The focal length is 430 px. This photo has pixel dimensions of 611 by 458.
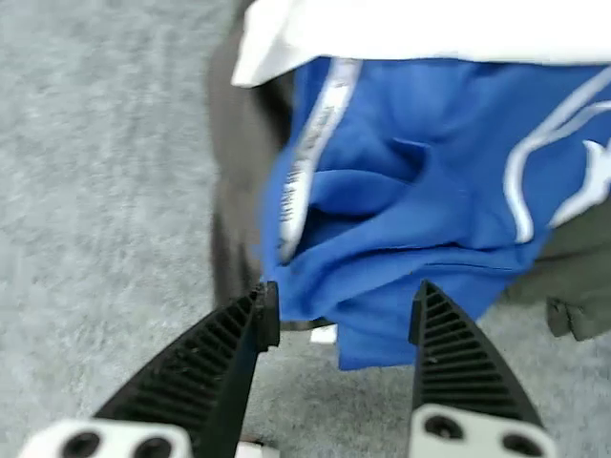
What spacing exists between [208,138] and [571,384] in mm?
260

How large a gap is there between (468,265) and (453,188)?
3.7cm

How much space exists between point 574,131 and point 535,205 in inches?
1.47

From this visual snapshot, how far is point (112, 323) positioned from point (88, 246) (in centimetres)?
4.7

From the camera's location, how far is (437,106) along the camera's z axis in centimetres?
18.7

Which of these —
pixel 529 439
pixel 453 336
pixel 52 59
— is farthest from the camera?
pixel 52 59

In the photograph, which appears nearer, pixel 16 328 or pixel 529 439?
pixel 529 439

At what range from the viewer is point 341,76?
0.654ft

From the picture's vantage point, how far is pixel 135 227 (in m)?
0.232

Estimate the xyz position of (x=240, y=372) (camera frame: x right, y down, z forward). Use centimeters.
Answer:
(-1.3, 3.5, 10.2)

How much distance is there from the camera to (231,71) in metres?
0.200

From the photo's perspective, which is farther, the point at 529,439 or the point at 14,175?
the point at 14,175

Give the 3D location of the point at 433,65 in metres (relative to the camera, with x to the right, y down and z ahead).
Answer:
(0.059, -0.067, 0.184)

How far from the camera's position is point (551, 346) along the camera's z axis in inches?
10.24

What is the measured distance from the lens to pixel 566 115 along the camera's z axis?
0.193 m

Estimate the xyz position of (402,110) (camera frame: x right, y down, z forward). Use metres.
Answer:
(0.048, -0.050, 0.193)

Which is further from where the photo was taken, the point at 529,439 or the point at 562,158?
the point at 562,158

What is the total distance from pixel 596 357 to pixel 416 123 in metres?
0.194

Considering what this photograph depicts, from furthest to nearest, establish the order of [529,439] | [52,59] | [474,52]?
[52,59], [474,52], [529,439]

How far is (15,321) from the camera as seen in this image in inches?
9.66

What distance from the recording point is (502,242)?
0.669 feet

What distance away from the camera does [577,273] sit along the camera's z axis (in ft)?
0.800

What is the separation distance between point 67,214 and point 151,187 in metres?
0.047
